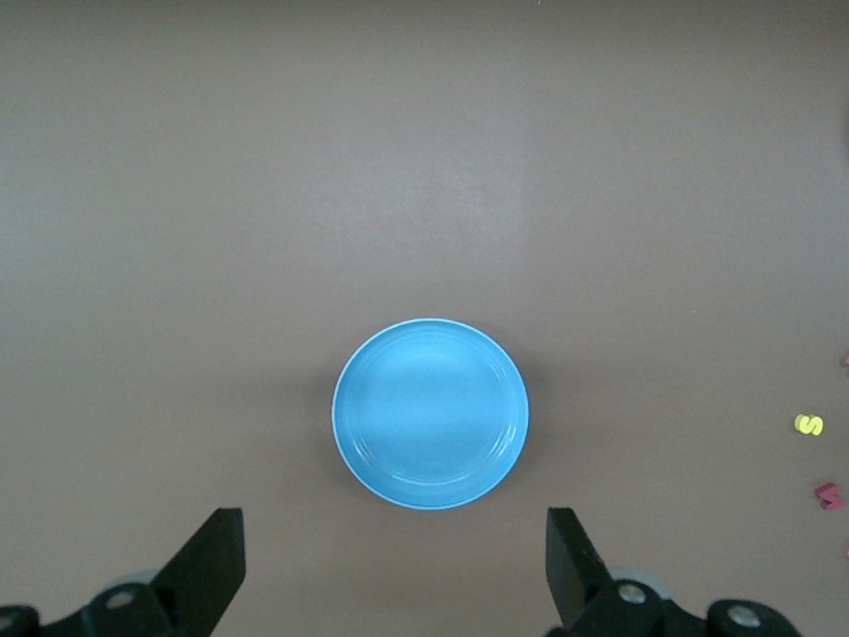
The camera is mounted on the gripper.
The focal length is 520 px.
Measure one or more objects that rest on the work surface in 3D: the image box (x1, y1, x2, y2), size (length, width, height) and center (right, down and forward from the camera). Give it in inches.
1. blue plate: [333, 318, 529, 510], [7.6, 7.5, 0.8], [0.2, 3.8, 20.8] in

